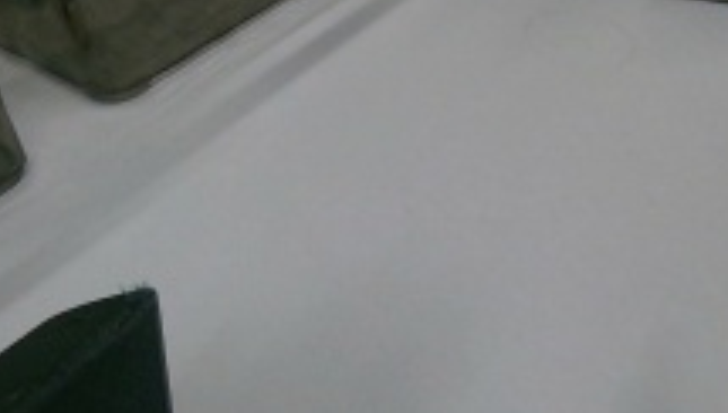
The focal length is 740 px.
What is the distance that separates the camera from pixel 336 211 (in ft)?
0.654

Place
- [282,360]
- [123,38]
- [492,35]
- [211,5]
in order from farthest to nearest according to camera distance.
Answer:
[492,35] > [211,5] > [123,38] > [282,360]

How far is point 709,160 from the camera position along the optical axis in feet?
0.701

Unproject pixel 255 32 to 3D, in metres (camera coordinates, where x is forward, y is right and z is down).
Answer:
(0.260, -0.035, -0.058)

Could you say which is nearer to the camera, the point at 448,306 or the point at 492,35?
the point at 448,306

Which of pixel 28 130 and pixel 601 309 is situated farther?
pixel 28 130

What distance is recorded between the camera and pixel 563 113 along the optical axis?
0.230 m

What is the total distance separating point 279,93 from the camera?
0.236m

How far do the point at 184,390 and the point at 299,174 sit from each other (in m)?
0.072

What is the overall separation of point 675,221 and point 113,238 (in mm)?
148

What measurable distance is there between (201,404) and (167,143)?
87mm

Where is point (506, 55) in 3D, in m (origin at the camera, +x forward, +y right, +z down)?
(0.252, 0.049, -0.051)

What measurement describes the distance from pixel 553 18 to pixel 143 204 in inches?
6.28

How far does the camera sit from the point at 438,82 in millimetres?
241

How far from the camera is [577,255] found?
0.187 meters

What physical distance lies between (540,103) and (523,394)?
109 millimetres

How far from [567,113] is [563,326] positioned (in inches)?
3.34

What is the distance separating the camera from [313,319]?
17.4 cm

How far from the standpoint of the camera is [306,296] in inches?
7.04

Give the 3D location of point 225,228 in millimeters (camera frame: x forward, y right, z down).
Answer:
(195, -35, 6)

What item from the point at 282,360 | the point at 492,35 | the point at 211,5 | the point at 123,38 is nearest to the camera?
the point at 282,360

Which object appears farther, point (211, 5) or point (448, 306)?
point (211, 5)

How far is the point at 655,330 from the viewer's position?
17.0 centimetres
